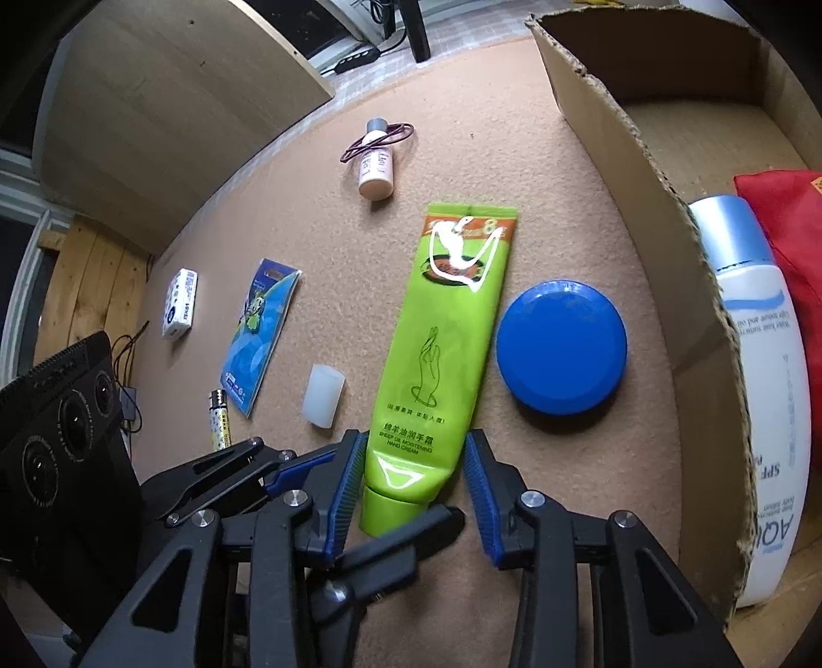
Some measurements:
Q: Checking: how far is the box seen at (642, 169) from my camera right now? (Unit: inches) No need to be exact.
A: 2 inches
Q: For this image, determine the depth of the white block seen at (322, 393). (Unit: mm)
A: 160 millimeters
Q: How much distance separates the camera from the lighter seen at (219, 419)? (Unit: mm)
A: 221 millimeters
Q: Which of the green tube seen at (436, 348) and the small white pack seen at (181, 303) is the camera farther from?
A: The small white pack
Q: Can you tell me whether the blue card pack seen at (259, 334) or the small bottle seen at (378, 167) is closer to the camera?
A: The small bottle
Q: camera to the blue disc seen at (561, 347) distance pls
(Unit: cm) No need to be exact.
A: 10 centimeters
